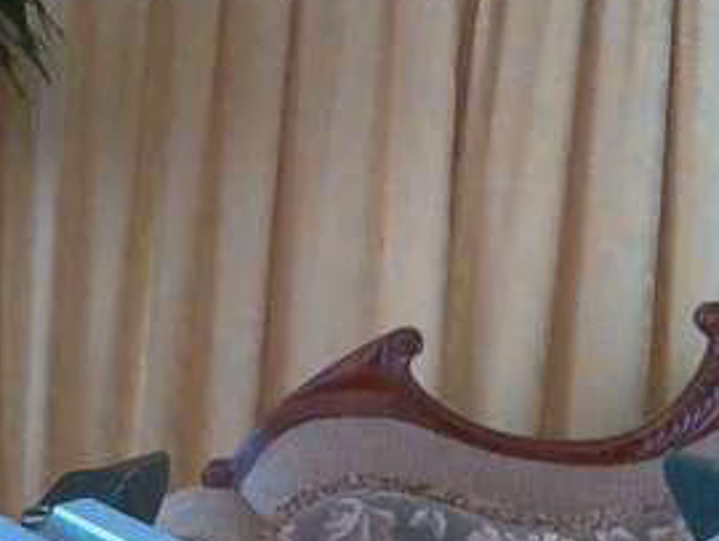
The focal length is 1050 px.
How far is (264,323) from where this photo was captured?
2442mm

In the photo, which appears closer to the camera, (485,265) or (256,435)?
(256,435)

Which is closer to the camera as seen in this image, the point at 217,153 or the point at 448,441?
the point at 448,441

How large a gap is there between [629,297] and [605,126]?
0.395 metres

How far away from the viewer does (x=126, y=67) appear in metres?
2.427

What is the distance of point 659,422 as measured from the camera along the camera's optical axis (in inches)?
74.21

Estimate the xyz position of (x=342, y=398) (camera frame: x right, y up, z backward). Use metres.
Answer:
(-0.031, -0.228, -1.896)

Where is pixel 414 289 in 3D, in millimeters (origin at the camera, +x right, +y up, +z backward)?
(125, -41, -2409)

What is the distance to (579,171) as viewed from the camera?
2.416 metres

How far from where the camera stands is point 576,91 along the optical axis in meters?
2.407

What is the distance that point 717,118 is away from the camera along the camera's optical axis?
2353mm

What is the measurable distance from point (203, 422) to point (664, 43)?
1373 mm

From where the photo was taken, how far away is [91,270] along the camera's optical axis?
2450mm

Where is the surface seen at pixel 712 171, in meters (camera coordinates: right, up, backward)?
(0.798, 0.224, -2.356)

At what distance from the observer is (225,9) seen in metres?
2.419

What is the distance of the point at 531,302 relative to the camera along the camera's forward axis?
241.3 centimetres

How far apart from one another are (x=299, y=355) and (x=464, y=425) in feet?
2.136

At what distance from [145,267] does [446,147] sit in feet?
2.466

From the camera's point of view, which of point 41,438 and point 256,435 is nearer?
point 256,435

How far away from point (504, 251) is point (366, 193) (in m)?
0.348

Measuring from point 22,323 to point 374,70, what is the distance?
100.0 centimetres
